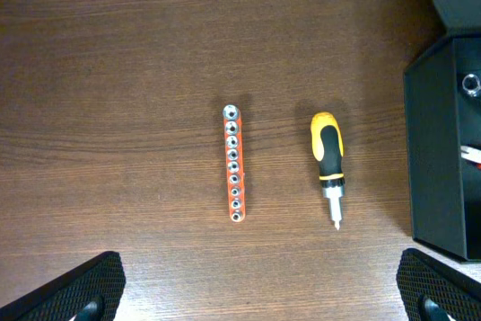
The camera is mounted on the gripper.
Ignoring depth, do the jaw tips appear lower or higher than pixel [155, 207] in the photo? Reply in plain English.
The jaw tips are lower in the photo.
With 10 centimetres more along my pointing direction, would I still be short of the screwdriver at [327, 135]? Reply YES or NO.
YES
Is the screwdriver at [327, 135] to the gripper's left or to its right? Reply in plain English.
Horizontally, the screwdriver at [327, 135] is offset from the gripper to the right.
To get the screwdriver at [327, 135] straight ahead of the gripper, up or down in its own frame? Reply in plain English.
For pointing at the screwdriver at [327, 135], the required vertical shift in the gripper's own frame is down.
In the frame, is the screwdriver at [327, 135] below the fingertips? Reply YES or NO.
NO.
